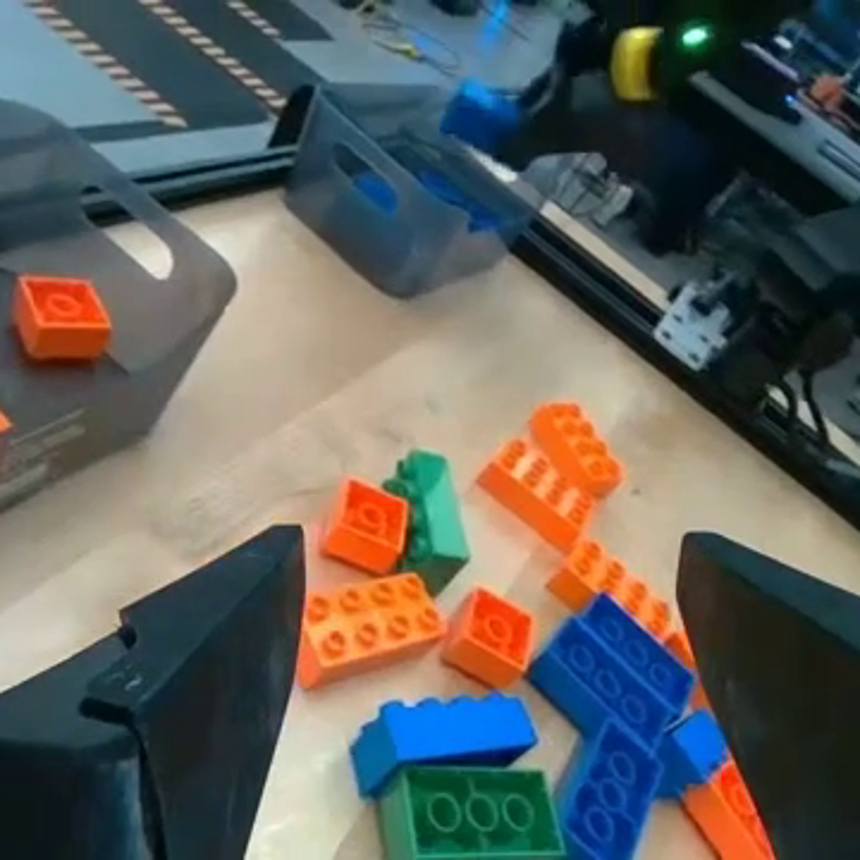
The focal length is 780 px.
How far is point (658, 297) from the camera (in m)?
0.770
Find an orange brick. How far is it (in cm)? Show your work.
Location: (371, 619)
Opposite edges: (352, 586), (376, 668)
Size in pixels = sqrt((376 - 352)**2 + (668 - 586)**2) = 85 px
Physical size ~ 3.5 cm
Depth = focal length * physical size / size in pixels = 780 * 3.5 / 85 = 32.1 cm
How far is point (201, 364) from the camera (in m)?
0.404
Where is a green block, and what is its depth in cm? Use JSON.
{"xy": [459, 813], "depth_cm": 27.8}
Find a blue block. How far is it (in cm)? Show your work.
Location: (471, 729)
Opposite edges: (353, 756), (529, 714)
Size in pixels = sqrt((529 - 353)**2 + (756 - 714)**2) = 181 px
Physical size ~ 7.1 cm
Depth = focal length * physical size / size in pixels = 780 * 7.1 / 181 = 30.6 cm
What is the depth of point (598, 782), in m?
0.318
